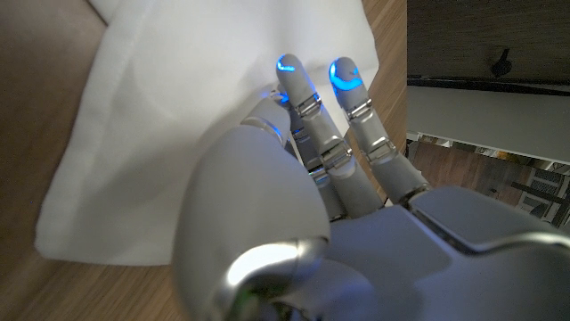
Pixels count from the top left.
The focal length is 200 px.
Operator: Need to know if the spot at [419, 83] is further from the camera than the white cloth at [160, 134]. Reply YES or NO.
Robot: YES
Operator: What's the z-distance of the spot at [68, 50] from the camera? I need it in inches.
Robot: ~3.8 in
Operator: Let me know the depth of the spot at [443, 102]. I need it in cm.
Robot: ~146.8 cm
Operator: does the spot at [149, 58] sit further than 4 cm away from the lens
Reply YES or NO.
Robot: YES
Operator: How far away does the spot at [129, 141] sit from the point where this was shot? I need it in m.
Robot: ~0.113 m
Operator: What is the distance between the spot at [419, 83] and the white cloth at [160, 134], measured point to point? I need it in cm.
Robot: ~206.2 cm
